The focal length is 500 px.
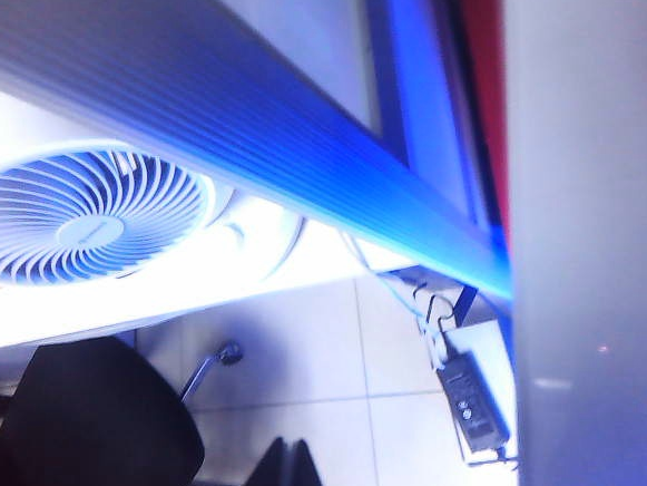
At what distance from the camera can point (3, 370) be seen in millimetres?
1242

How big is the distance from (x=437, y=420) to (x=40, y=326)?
0.895 meters

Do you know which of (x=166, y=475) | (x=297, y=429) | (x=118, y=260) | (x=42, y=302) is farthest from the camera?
(x=297, y=429)

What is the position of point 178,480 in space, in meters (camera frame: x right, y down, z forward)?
(-0.293, 0.483, 1.041)

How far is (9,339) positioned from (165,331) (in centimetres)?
95.3

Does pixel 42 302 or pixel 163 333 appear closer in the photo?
pixel 42 302

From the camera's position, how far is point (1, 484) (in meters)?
1.134

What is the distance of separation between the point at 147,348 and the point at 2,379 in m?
0.493

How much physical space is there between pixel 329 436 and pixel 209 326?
52.3 cm

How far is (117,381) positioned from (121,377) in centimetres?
1.5

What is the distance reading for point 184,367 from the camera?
5.347 ft

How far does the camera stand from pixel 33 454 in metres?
1.175

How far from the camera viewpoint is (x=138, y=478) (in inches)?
40.03

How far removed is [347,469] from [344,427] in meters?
0.103

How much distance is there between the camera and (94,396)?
44.26 inches

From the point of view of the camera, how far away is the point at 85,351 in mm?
1163

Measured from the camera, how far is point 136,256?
42.3 cm

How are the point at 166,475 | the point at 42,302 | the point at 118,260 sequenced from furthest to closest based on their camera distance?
the point at 166,475, the point at 42,302, the point at 118,260

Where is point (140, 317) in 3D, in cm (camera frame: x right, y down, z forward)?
(-22.2, 9.0, 62.4)

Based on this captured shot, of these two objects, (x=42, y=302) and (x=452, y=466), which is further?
(x=452, y=466)

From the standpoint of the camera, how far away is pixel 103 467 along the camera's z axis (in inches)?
42.10

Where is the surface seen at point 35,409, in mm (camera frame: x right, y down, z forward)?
(-673, 389, 1208)
